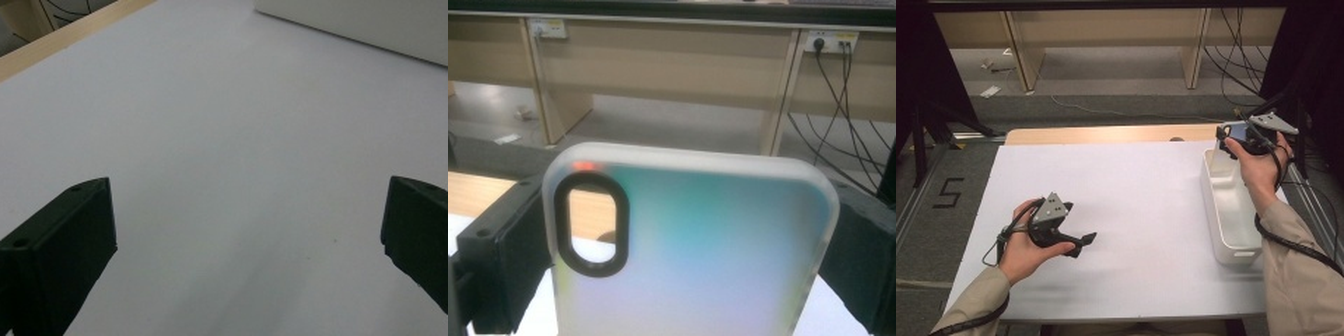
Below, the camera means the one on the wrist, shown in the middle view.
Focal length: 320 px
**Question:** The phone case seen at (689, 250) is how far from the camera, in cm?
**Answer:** It's roughly 8.1 cm from the lens.

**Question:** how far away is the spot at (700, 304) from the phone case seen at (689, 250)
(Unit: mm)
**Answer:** Looks like 19 mm.

